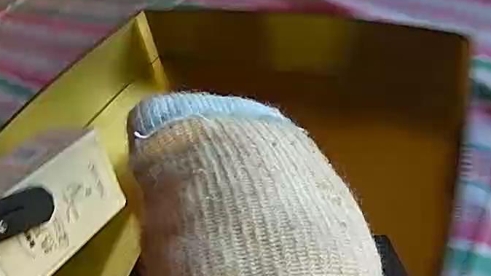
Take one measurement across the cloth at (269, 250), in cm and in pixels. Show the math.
Actual size: about 4.9 cm
Endpoints: (143, 264), (372, 240)
Apparent size = sqrt((372 - 143)^2 + (264 - 240)^2) = 230 px
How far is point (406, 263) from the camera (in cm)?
21.3
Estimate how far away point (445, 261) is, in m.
0.205
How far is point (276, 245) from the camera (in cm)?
8.2
